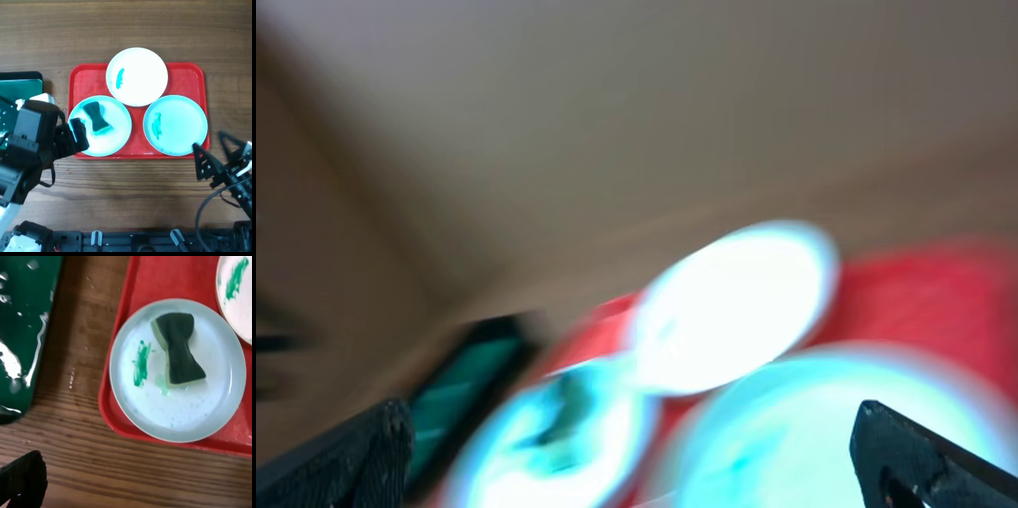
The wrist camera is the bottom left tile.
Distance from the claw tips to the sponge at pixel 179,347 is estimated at 0.20 meters.
